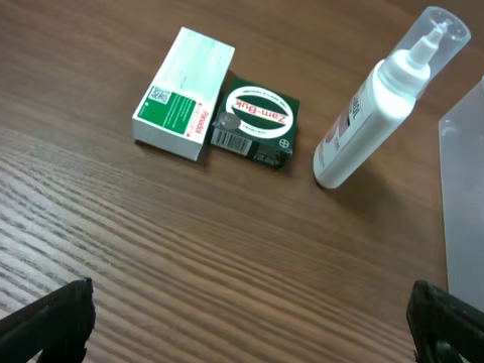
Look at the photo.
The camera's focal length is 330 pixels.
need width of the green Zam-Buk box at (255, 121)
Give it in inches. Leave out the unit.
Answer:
2.5
